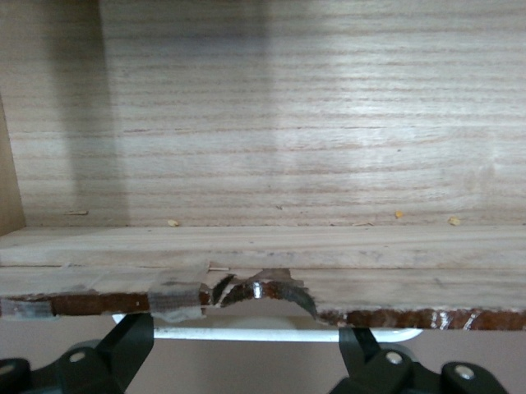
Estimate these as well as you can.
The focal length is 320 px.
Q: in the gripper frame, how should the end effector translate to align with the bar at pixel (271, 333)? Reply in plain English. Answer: Slide 1.4 centimetres right and 2.5 centimetres down.
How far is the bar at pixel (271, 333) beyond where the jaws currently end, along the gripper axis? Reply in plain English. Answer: The bar at pixel (271, 333): 3.3 centimetres.
